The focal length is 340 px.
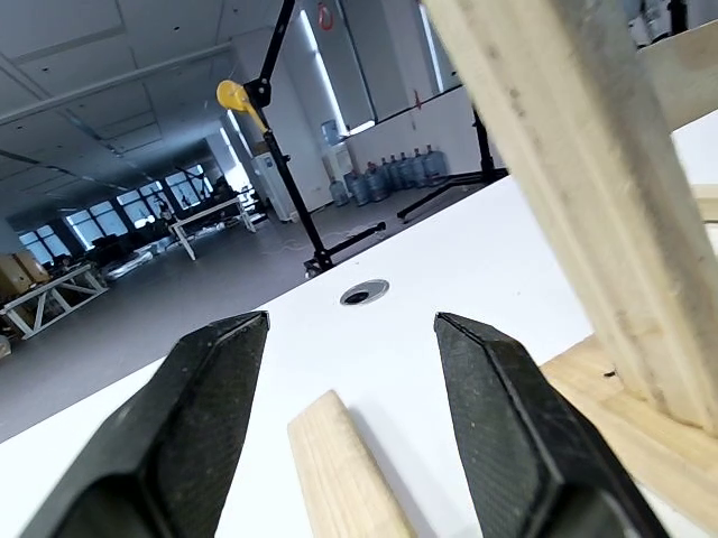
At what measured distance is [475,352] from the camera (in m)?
0.075

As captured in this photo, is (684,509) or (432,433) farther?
(432,433)

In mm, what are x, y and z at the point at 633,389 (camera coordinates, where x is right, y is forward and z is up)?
(107, 133, -37)

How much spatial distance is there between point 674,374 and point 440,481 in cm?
10.3

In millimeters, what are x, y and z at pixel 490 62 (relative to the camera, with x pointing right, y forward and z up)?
(34, 89, 60)

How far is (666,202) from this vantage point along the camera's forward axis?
0.084 meters

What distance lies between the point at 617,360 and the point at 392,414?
121mm

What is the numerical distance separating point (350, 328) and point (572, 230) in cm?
23.5

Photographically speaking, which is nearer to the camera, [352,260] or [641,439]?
[641,439]

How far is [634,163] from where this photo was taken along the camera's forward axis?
81 millimetres

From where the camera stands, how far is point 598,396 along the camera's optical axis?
0.472ft

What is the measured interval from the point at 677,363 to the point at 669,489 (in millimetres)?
52

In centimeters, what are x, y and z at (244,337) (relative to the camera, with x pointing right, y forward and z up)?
(-2.7, 8.1, -1.0)

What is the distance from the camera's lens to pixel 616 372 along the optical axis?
0.482ft

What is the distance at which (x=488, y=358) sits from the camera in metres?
0.069

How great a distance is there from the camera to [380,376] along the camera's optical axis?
0.243 m

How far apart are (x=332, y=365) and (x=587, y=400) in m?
0.178

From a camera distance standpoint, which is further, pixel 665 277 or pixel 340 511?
pixel 340 511

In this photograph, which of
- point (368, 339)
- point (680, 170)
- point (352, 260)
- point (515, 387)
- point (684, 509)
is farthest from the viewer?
point (352, 260)

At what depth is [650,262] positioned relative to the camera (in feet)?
0.297

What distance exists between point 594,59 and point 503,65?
0.067ft

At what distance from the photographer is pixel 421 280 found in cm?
35.5

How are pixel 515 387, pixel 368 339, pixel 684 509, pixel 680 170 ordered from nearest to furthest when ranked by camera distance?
1. pixel 515 387
2. pixel 680 170
3. pixel 684 509
4. pixel 368 339
